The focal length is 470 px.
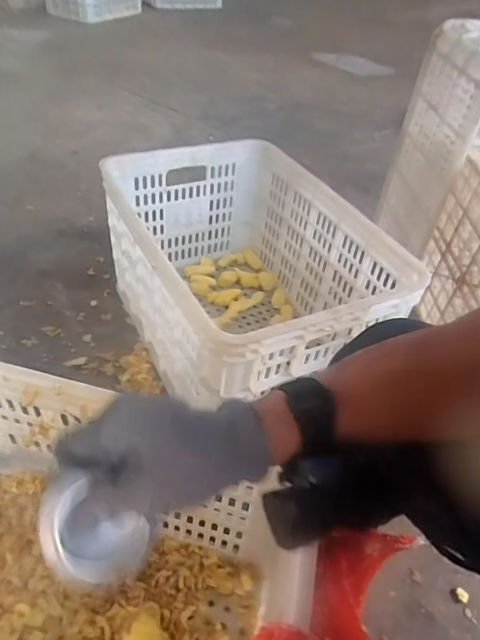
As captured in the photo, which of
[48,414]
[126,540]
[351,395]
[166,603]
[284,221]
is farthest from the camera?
[284,221]

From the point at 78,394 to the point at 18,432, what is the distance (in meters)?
0.14

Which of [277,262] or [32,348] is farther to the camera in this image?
[277,262]

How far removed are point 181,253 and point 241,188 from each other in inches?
7.76

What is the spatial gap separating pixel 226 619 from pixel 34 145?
148.0 centimetres

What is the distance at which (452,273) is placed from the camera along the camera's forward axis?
893 millimetres

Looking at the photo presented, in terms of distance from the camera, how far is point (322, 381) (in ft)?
0.97

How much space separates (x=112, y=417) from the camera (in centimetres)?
25.2

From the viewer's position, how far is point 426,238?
101.2 centimetres

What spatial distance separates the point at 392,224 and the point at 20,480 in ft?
3.26

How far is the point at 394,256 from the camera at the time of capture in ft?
2.38

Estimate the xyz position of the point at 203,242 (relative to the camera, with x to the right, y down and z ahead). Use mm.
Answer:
(-83, -177, 1076)

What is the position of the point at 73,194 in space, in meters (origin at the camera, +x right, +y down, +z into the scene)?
(-0.432, -0.326, 1.218)

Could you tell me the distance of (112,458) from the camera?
247 mm

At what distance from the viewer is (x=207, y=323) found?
55.9 cm

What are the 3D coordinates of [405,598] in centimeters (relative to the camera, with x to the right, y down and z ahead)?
(22.4, 37.8, 63.6)

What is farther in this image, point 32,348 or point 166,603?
point 32,348

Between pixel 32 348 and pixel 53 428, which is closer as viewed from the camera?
pixel 53 428

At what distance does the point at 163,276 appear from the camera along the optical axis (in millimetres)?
649

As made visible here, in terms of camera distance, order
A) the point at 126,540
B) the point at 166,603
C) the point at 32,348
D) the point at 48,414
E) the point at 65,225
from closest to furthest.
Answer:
the point at 126,540 → the point at 48,414 → the point at 166,603 → the point at 32,348 → the point at 65,225

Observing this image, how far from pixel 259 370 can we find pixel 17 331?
1.765ft

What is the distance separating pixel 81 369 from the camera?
2.820ft

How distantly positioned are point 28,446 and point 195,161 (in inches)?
24.30
